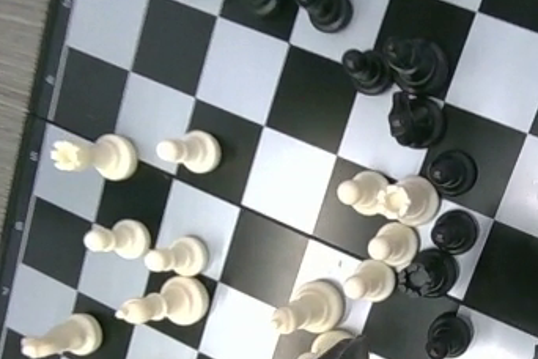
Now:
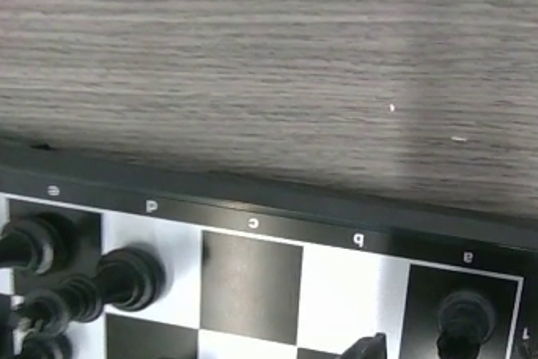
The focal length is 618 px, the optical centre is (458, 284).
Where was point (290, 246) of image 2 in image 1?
out of view
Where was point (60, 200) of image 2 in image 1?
out of view
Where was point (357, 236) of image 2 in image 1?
out of view
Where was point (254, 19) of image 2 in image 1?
out of view
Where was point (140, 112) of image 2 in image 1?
out of view
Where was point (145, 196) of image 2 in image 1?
out of view
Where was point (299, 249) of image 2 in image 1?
out of view
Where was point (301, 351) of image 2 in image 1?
out of view
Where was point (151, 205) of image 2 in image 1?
out of view
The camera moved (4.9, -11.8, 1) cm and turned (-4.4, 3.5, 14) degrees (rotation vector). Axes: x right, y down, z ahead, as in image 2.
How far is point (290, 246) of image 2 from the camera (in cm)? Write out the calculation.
In image 1: out of view, so can't triangulate
Estimated depth ≈ 17.9 cm
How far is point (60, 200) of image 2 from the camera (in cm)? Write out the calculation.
In image 1: out of view, so can't triangulate
Estimated depth ≈ 18.3 cm
